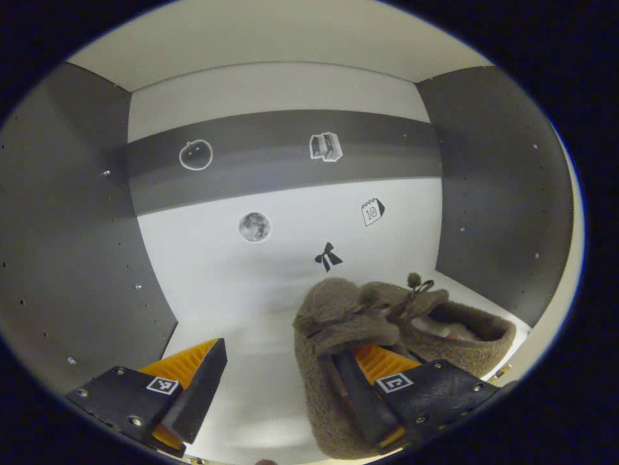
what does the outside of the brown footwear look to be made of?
fuzzy, fleece-like fabric
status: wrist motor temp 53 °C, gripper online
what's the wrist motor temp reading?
The wrist motor temp is 53 °C.
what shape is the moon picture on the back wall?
round, a full circle
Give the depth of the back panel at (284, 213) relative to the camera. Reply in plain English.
The depth of the back panel at (284, 213) is 25.2 centimetres.
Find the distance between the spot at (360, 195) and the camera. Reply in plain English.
The spot at (360, 195) lies at roughly 27.3 centimetres from the camera.
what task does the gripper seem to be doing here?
It seems to be picking up or placing footwear inside a box-like enclosure.
